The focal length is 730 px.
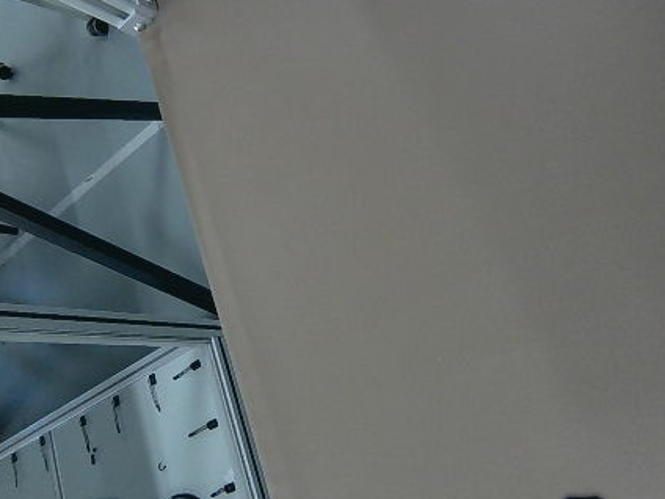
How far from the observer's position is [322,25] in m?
0.585

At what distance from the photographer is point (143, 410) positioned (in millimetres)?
1711

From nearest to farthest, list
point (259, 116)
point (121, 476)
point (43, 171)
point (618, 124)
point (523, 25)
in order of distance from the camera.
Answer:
point (618, 124) → point (523, 25) → point (259, 116) → point (121, 476) → point (43, 171)

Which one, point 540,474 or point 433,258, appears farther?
point 433,258

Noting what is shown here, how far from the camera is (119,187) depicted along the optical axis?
2.029m

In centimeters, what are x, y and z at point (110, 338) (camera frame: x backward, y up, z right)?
(-134.8, -16.7, -41.7)

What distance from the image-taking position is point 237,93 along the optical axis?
24.58 inches

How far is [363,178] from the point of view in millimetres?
543

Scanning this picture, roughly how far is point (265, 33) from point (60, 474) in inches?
62.17

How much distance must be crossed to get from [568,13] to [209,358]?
128.6 centimetres

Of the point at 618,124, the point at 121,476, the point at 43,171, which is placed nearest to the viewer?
the point at 618,124

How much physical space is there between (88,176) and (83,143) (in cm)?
11.6

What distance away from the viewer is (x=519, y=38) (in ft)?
1.615

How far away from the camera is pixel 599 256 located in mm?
445

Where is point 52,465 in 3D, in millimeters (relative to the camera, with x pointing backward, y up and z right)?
(-1865, -565, -732)

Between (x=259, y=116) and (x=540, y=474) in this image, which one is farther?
(x=259, y=116)

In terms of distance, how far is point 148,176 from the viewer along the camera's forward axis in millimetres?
1971

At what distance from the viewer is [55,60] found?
2.253 metres

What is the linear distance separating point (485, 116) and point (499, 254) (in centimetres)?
9.4

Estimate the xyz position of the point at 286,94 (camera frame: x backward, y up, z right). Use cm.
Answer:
(-59.5, 12.6, -3.8)

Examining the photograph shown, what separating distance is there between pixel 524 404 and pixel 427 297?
93 millimetres

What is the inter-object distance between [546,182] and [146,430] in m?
1.431

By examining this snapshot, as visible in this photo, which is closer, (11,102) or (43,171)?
(11,102)
